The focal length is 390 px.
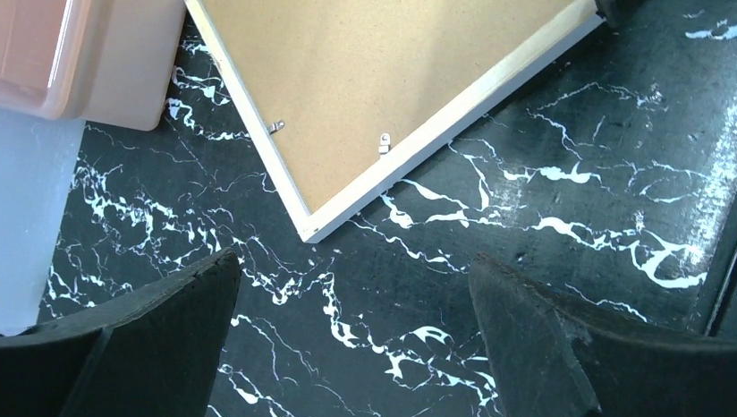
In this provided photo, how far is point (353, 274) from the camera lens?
0.318 metres

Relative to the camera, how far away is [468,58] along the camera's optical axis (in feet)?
0.917

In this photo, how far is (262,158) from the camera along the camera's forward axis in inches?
13.99

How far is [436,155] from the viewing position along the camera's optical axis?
0.965 feet

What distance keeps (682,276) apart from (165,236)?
465 mm

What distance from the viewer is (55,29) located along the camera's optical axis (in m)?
0.340

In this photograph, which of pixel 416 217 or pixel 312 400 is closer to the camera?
pixel 416 217

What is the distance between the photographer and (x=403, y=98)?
0.998 feet

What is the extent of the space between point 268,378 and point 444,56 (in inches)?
12.29

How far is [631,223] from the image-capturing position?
9.17 inches

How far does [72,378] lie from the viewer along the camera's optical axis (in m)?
0.062

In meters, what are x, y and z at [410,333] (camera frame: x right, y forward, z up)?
(0.032, 0.290, -0.094)

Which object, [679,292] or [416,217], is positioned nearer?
[679,292]

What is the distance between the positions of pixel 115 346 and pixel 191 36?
1.527 ft

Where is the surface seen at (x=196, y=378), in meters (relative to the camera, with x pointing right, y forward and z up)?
(-0.049, 0.108, -0.049)

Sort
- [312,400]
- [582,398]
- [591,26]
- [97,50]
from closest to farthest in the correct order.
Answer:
[582,398], [591,26], [312,400], [97,50]

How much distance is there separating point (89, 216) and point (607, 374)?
0.618 m
